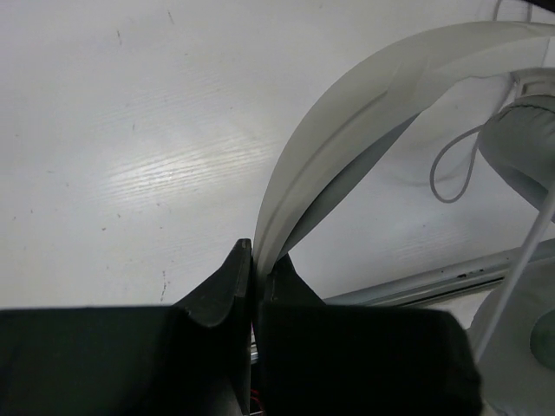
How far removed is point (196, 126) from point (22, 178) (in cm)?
22.3

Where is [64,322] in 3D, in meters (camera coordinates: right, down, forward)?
(-0.021, 0.011, 0.034)

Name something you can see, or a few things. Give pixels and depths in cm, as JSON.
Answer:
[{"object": "large white padded over-ear headphones", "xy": [363, 104], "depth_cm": 9.2}]

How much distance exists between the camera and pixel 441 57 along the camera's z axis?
85 millimetres

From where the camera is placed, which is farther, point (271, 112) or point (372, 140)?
point (271, 112)

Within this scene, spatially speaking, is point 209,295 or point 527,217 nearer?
point 209,295

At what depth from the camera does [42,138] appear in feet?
1.335

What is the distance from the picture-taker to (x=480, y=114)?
0.418 metres

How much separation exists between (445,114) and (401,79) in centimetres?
38.1

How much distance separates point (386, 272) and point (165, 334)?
0.438 meters

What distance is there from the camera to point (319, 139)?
3.85 inches

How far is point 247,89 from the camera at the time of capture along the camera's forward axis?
16.01 inches

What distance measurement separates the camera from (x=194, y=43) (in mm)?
398

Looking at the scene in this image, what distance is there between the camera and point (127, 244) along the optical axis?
0.428 m

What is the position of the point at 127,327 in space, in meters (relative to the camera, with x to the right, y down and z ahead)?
(-0.015, 0.012, 0.034)

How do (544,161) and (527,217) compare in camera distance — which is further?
(527,217)

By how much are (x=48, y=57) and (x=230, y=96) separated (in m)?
0.216

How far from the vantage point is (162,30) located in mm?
395
